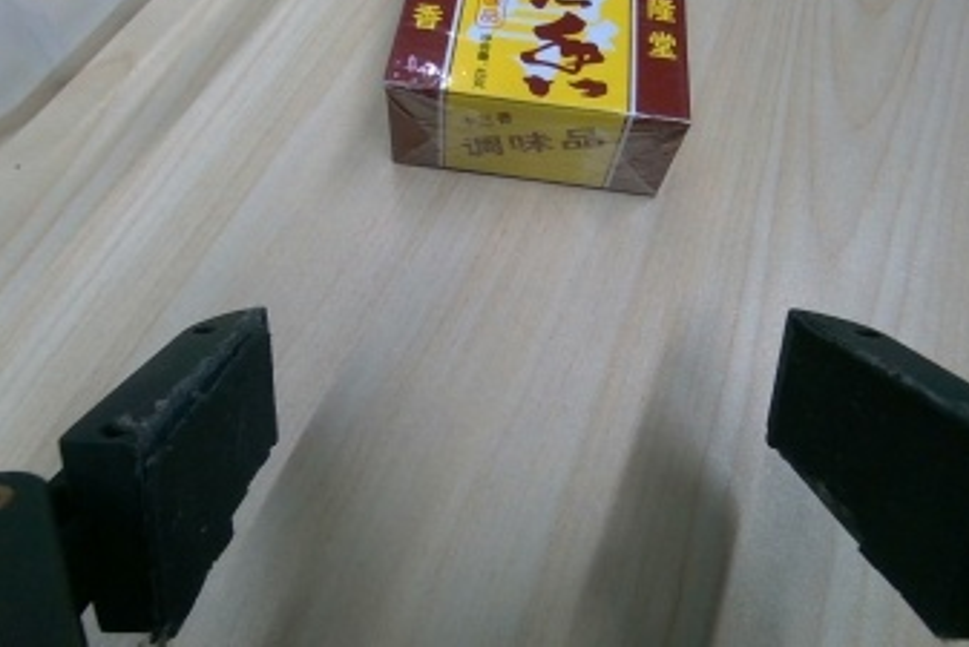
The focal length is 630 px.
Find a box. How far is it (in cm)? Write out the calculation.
Location: (539, 70)
Edge pixels: (386, 76), (685, 76)
Size in the image = 685 - 386 = 299 px
Real size ≈ 5.8 cm
Distance from the camera = focal length · real size / size in the image = 630 · 5.8 / 299 = 12.2 cm
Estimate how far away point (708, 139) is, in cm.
14.7
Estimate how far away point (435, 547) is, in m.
0.105
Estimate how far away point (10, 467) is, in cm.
10.8
